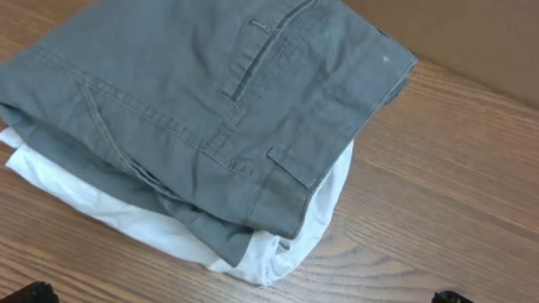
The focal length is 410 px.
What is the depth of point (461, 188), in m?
0.453
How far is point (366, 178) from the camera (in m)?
0.436
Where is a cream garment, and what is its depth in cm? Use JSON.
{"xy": [276, 254], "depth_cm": 36.9}
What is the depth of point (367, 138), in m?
0.452
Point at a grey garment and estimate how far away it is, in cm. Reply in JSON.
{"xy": [196, 97], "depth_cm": 31.3}
